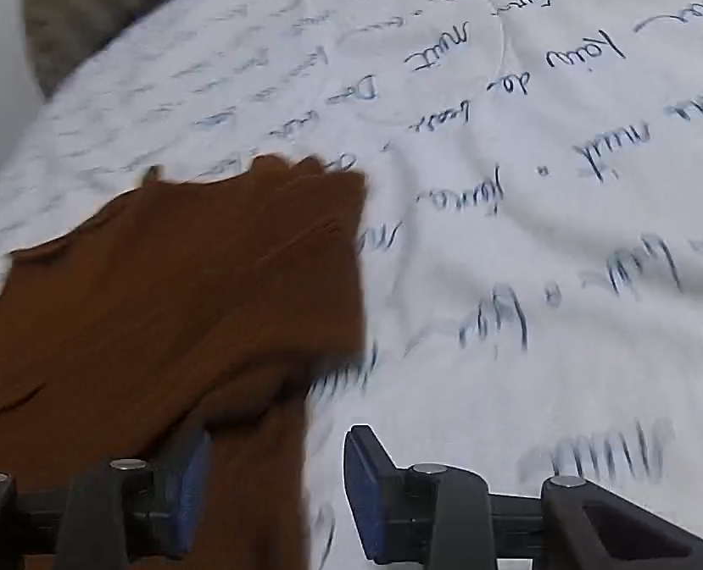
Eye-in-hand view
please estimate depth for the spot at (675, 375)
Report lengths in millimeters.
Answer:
It's roughly 165 mm from the lens.
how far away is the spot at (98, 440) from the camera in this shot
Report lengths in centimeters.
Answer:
Roughly 27.8 cm from the viewpoint.
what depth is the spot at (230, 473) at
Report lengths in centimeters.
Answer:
The camera is 23.0 cm from the spot at (230, 473).
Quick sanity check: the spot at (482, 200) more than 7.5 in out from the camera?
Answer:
Yes
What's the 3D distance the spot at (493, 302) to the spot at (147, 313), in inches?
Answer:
I'd say 7.5 in.
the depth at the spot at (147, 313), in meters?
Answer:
0.325 m from the camera.
